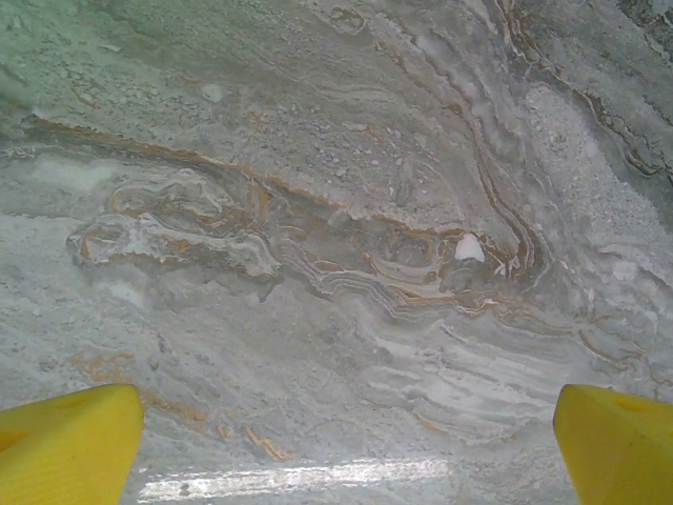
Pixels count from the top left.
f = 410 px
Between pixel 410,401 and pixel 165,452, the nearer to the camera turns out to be pixel 165,452.
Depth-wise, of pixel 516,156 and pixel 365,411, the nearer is pixel 365,411.
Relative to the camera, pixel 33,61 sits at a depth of 200 mm.
